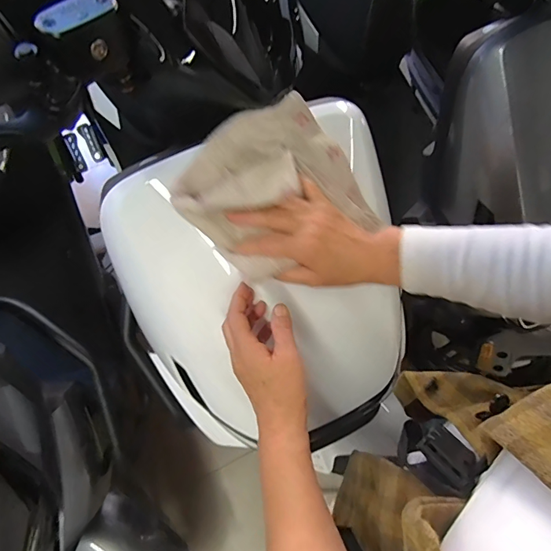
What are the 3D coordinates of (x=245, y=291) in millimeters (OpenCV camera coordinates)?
(-31, 17, 438)

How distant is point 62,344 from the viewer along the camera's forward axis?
64.9 centimetres

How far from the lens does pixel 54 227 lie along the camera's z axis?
1081mm

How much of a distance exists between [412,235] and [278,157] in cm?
15.2

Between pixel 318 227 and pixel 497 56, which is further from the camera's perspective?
pixel 497 56

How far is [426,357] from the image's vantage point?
1.192 m

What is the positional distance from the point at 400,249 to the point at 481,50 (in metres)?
0.329

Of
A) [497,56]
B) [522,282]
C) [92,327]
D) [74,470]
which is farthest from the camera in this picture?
[92,327]

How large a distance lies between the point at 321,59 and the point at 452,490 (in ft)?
3.267

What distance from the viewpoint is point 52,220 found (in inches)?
42.67

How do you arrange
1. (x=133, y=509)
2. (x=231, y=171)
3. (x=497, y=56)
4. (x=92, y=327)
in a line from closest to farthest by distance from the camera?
1. (x=231, y=171)
2. (x=497, y=56)
3. (x=133, y=509)
4. (x=92, y=327)

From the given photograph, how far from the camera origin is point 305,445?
0.377m

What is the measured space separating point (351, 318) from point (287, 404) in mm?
185

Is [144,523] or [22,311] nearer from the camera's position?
[22,311]

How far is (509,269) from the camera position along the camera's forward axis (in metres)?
0.362

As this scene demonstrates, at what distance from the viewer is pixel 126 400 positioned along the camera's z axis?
36.65 inches

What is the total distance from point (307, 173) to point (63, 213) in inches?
34.77

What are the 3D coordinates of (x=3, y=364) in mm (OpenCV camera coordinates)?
(-355, 116, 542)

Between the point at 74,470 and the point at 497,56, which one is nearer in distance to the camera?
the point at 497,56

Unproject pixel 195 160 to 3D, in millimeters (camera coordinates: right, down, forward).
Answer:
(-81, -117, 422)

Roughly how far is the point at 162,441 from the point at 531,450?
1.124 meters

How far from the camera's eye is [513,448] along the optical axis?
0.227 metres

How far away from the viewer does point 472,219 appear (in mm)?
620
